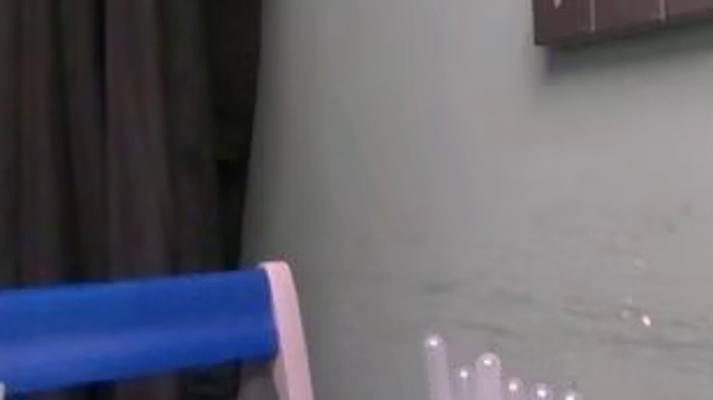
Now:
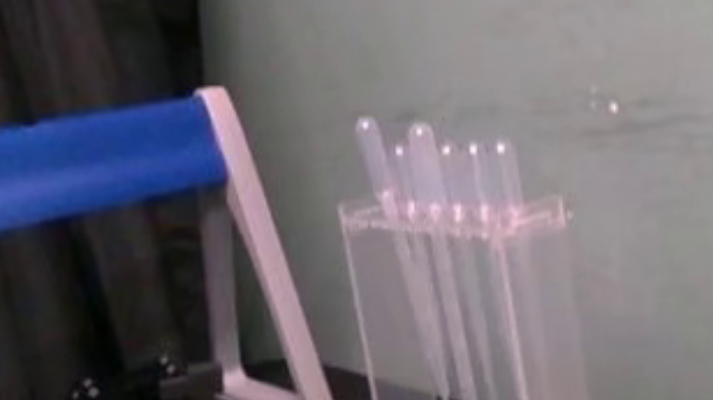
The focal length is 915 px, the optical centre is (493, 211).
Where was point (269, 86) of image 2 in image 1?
[303, 231]
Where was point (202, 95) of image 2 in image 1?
[266, 268]
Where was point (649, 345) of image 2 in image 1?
out of view
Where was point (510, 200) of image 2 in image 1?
out of view
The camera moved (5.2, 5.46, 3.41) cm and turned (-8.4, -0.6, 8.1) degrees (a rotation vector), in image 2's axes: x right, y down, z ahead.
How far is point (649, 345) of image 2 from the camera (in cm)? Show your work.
Same point in image 1: out of view, so can't triangulate
Depth by eye ≈ 92.9 cm
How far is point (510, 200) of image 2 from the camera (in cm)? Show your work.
Same point in image 1: out of view, so can't triangulate
Depth by eye ≈ 48.2 cm
